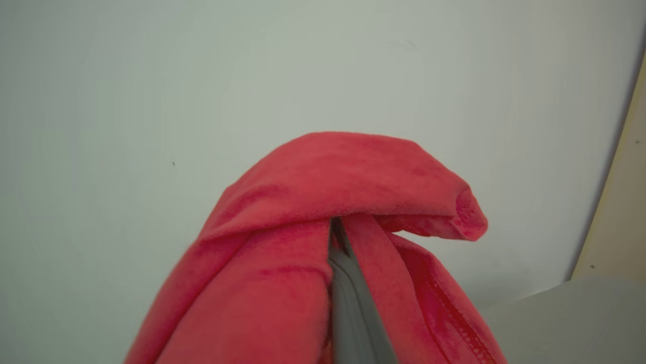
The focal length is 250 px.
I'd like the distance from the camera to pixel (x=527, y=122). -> 549 mm
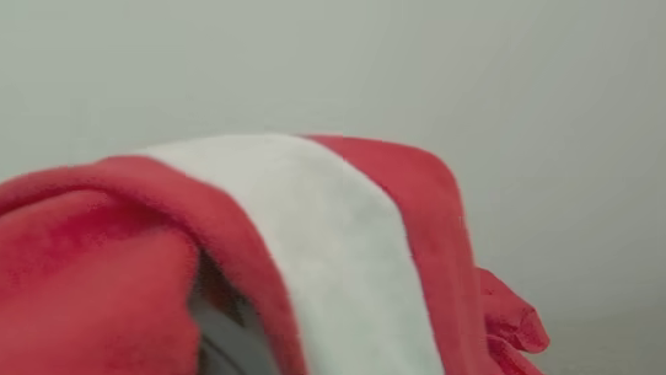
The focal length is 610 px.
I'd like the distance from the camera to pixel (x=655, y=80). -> 797 mm
